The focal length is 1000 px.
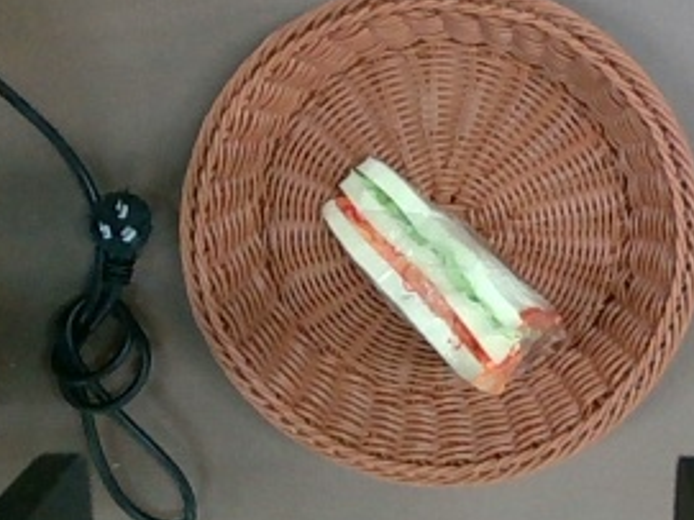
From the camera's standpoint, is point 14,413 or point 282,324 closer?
point 282,324

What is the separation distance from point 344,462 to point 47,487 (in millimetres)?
468

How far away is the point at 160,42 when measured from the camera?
598 mm

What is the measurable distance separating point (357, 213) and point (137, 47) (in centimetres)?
17.1

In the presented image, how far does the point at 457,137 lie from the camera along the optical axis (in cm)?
57.1

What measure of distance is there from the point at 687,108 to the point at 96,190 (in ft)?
1.184

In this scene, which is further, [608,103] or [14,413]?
[14,413]

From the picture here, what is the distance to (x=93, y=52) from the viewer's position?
60.5 centimetres

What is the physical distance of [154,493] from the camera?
27.06 inches

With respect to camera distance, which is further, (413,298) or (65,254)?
(65,254)

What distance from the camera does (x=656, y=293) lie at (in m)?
0.557

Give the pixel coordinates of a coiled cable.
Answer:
[113, 334]

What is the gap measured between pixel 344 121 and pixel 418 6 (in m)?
0.093

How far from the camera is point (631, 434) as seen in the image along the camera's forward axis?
24.86 inches

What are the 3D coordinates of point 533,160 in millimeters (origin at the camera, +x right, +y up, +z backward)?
(109, 59, -569)

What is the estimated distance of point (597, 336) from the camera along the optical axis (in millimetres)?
591

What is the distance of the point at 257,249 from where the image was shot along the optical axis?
1.998 feet

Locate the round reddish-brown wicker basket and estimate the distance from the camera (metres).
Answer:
(587, 111), 0.559 metres

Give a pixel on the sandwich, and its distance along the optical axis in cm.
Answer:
(436,272), 51.9 cm

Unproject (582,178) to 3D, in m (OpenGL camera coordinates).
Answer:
(0.138, 0.048, -0.570)
